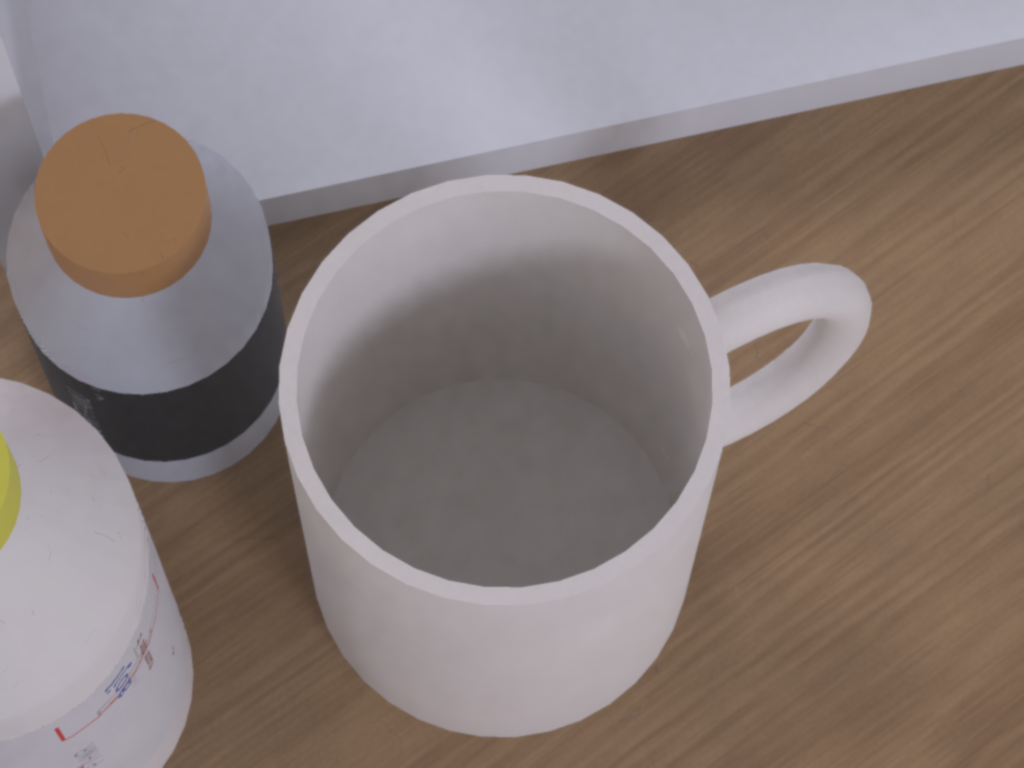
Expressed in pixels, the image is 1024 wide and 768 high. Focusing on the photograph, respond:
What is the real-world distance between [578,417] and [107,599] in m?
0.146

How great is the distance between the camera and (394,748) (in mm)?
626

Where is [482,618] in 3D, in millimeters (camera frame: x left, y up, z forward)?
(5, -39, 532)

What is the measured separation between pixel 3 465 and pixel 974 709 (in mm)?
227

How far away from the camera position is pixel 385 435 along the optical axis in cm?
64.1

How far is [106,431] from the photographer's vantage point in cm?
61.5

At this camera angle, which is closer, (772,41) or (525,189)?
(525,189)

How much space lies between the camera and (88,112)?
65.0 cm

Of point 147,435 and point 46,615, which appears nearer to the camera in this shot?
point 46,615

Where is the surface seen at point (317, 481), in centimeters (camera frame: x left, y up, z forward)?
(3.2, -1.6, 52.9)

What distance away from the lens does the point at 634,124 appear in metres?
0.653

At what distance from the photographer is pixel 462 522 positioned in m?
0.636

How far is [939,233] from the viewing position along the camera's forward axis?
0.660 m

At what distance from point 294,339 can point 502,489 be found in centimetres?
11.2

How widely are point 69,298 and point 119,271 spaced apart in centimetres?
2.1

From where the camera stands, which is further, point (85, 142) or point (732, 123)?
point (732, 123)

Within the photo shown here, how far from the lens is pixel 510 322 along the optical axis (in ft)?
2.005

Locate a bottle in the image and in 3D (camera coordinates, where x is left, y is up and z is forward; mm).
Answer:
[151, 295], at (64, 16, 564)
